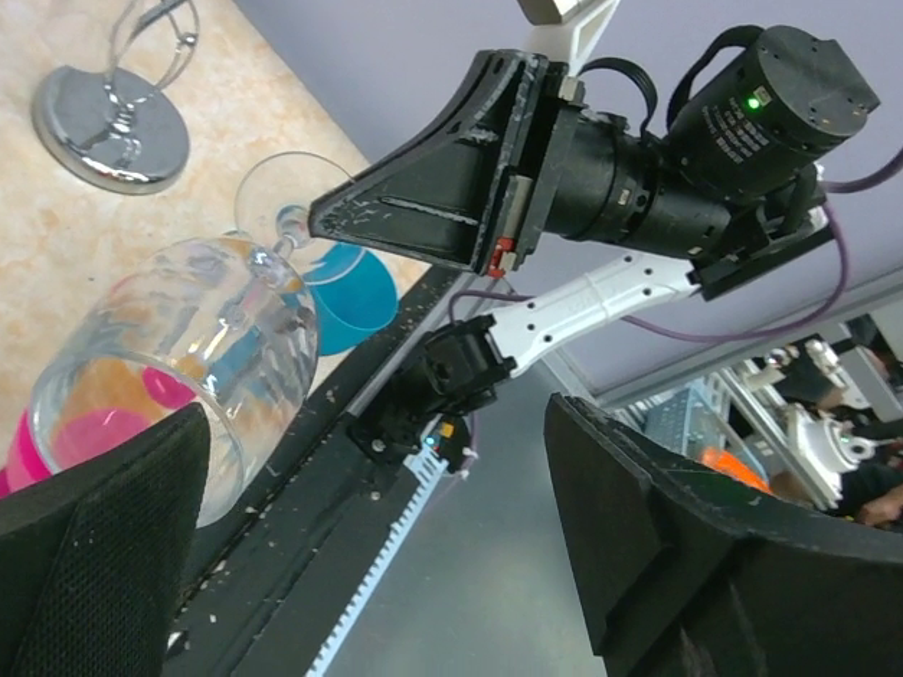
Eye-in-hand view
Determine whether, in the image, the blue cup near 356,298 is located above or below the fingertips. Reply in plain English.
The blue cup near 356,298 appears above the fingertips in the image.
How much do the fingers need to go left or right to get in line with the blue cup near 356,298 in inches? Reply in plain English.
The sideways correction needed to align the end effector with the blue cup near 356,298 is 1.0 inches left.
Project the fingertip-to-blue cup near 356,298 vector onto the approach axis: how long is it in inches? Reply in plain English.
The forward distance from the fingertips along the gripper's axis to the blue cup near 356,298 is 11.1 inches.
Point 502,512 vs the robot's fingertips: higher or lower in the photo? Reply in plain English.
In the photo, point 502,512 appears lower than the robot's fingertips.
